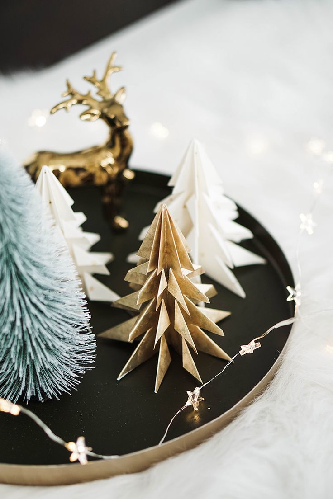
The white paper tree located at x=208, y=218 to the gold reindeer figurine located at x=96, y=157, how far?

Around 9.6 centimeters

The gold paper tree located at x=167, y=303 to point x=21, y=383, how far?

Around 10.4 centimeters

Point x=127, y=208 to point x=21, y=209, how far?

Around 20.2 centimeters

